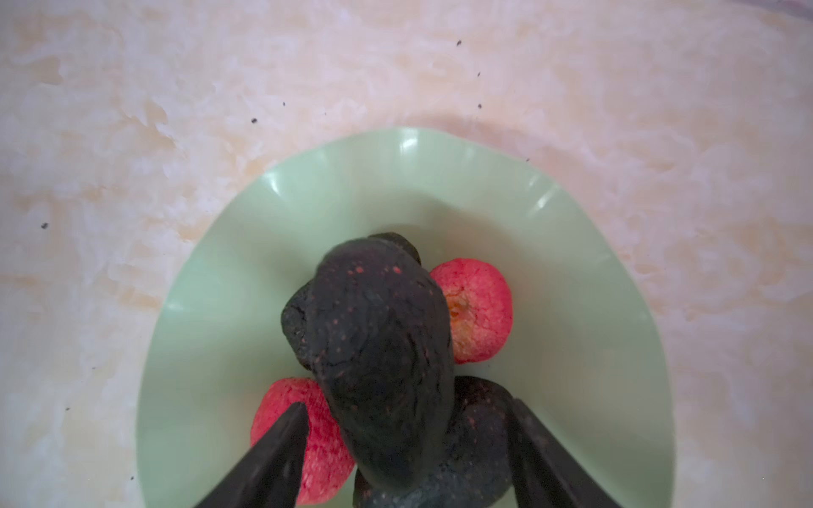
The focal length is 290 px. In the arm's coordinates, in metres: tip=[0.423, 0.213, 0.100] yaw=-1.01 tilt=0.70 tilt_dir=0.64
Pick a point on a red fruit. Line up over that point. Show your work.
Red fruit: pixel (472, 282)
Spot straight below the gripper: (400, 417)
Gap right in the picture ≈ 0.033 m
Gap up in the picture ≈ 0.048 m
Picture right, in the arm's axes = (cos(yaw), sin(yaw)) = (cos(-1.01), sin(-1.01)) = (0.532, -0.847)
Picture up, in the arm's axes = (-sin(yaw), cos(yaw)) = (0.847, 0.532)
Move = gap right · picture right + gap up · picture up = 0.033 · (0.532, -0.847) + 0.048 · (0.847, 0.532) = (0.058, -0.002) m
Goal = tip + move = (0.423, 0.213) + (0.058, -0.002) = (0.481, 0.211) m
Distance to move = √(0.058² + (-0.002)²) = 0.058 m
Already lined up (within 0.02 m)? 0.058 ≥ 0.02, so no
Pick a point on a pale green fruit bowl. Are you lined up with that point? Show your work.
Pale green fruit bowl: pixel (421, 184)
Spot straight below the gripper: (400, 417)
Gap right in the picture ≈ 0.009 m
Gap up in the picture ≈ 0.096 m
Picture right, in the arm's axes = (cos(yaw), sin(yaw)) = (cos(-1.01), sin(-1.01)) = (0.532, -0.847)
Picture up, in the arm's axes = (-sin(yaw), cos(yaw)) = (0.847, 0.532)
Move = gap right · picture right + gap up · picture up = 0.009 · (0.532, -0.847) + 0.096 · (0.847, 0.532) = (0.086, 0.043) m
Goal = tip + move = (0.423, 0.213) + (0.086, 0.043) = (0.509, 0.256) m
Distance to move = √(0.086² + 0.043²) = 0.096 m
Lined up (within 0.02 m)? 0.096 ≥ 0.02, so no
